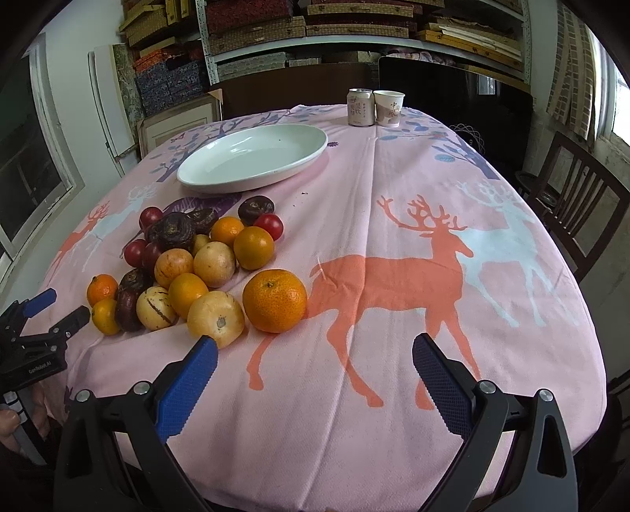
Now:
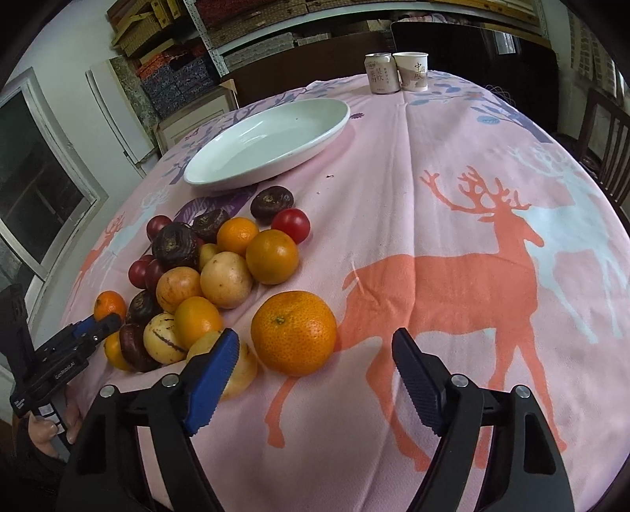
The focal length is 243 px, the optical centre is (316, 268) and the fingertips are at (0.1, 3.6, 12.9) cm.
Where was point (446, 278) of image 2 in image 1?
[389, 273]
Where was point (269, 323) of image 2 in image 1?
[261, 286]
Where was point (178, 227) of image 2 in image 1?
[181, 216]
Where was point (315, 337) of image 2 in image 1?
[293, 299]
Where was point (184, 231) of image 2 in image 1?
[185, 220]
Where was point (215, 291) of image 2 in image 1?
[204, 271]
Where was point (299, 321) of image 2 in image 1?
[284, 286]
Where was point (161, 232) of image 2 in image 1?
[164, 218]
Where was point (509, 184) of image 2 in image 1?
[451, 211]
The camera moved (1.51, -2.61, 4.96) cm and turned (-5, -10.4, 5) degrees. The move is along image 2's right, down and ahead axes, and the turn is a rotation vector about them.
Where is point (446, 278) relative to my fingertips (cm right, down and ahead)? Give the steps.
Match in image 1: (389, 273)
Lens distortion: large, but it mostly cancels out here
Without the rotation = (389, 273) rotated by (5, 10.4, -5) degrees = (440, 242)
Shift in y = 242 − 278 = -36 px
Pixels from centre = 242 − 268 = -26 px
Depth = (focal length × move down − pixels from centre × move ahead) ÷ shift = (243 × (-2.61) − (-26) × 4.96) ÷ (-36) = (-634.23 − (-128.96)) ÷ (-36) = -505.27 ÷ (-36) = 14.0 cm
Right of the camera ≈ 8.3 cm
Down from the camera ≈ 0.6 cm
Offset = (right, down, depth) − fingertips = (8.3, 0.6, 14.0) − (0.1, 3.6, 12.9) = (8.2, -3.0, 1.1) cm
Is that point where the fingertips would close? no
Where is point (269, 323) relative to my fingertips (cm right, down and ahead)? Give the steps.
Match in image 1: (261, 286)
Lens distortion: small
Without the rotation = (261, 286) rotated by (5, 10.4, -5) degrees = (307, 267)
Shift in y = 267 − 323 = -56 px
Pixels from centre = 267 − 268 = -1 px
Depth = (focal length × move down − pixels from centre × move ahead) ÷ shift = (243 × (-2.61) − (-1) × 4.96) ÷ (-56) = (-634.23 − (-4.96)) ÷ (-56) = -629.27 ÷ (-56) = 11.2 cm
Right of the camera = (x − centre x) × depth ÷ focal length = (269 − 316) × 11.2 ÷ 243 = -2.2 cm
Down from the camera = (y − centre y) × depth ÷ focal length = (323 − 268) × 11.2 ÷ 243 = 2.5 cm
Offset = (right, down, depth) − fingertips = (-2.2, 2.5, 11.2) − (0.1, 3.6, 12.9) = (-2.3, -1.1, -1.7) cm
Is that point where the fingertips would close? maybe
